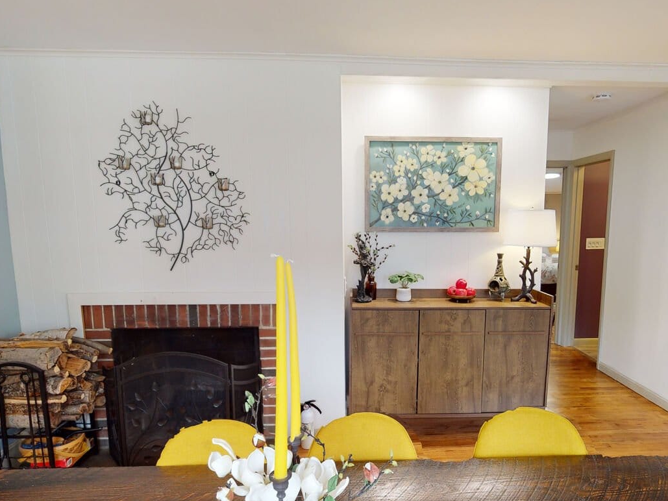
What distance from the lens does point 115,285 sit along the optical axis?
2971mm

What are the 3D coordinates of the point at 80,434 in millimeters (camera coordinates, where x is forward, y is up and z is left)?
(2783, -1094, 1474)

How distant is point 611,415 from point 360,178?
8.45 feet

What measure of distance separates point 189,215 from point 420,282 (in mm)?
1695

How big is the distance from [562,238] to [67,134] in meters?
4.52

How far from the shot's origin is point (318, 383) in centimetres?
297

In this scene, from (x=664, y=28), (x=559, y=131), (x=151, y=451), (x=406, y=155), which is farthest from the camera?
(x=559, y=131)

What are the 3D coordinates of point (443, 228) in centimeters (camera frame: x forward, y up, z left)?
(337, 16, -85)

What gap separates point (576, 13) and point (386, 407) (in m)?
2.55

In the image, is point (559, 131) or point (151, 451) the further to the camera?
point (559, 131)

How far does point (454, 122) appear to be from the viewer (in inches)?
132

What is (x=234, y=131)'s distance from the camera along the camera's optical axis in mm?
2856

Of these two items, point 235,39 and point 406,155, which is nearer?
point 235,39

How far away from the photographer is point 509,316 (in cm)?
302

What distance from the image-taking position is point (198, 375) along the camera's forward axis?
8.99 ft

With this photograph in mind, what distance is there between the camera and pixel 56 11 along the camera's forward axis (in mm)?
2331

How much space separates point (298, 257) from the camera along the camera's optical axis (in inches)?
115

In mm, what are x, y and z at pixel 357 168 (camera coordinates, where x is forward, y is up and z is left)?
(3419, 602, -197)

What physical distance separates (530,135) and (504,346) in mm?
1581

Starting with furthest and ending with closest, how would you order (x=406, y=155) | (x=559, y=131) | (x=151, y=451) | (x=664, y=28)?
(x=559, y=131), (x=406, y=155), (x=151, y=451), (x=664, y=28)

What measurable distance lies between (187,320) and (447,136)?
2222 millimetres

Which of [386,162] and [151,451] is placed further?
[386,162]

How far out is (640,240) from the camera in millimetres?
3621
